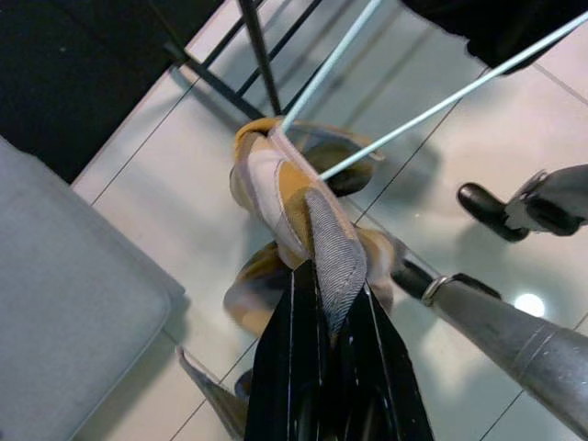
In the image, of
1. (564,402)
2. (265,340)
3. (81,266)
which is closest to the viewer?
(265,340)

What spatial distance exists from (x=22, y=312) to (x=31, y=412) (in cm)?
15.9

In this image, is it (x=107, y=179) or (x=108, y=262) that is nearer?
(x=108, y=262)

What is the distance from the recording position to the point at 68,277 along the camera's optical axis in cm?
62.1

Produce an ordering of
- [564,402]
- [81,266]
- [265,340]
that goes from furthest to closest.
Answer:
[81,266] → [564,402] → [265,340]

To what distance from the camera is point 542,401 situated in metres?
0.337

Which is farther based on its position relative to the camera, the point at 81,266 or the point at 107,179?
the point at 107,179

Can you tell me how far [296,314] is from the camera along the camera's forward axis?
77 millimetres

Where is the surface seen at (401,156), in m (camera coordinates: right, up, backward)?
(0.262, 0.159, -0.940)

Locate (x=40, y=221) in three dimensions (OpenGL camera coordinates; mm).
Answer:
(-445, -4, -639)

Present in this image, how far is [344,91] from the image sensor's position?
3.053ft

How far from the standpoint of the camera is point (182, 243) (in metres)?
0.922

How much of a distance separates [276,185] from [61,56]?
1087 millimetres

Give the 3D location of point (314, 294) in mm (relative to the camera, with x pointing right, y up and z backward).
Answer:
(4, -16, -80)

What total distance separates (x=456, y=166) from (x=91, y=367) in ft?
2.927

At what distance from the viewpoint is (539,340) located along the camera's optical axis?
0.351 meters

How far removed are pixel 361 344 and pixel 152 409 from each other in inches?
39.53

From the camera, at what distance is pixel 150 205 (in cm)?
93.5

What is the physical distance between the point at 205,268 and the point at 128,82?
0.509m

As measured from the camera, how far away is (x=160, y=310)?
64.6cm

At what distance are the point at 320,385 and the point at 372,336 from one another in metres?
0.014

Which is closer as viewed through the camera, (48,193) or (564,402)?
(564,402)

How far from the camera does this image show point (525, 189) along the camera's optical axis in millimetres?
676
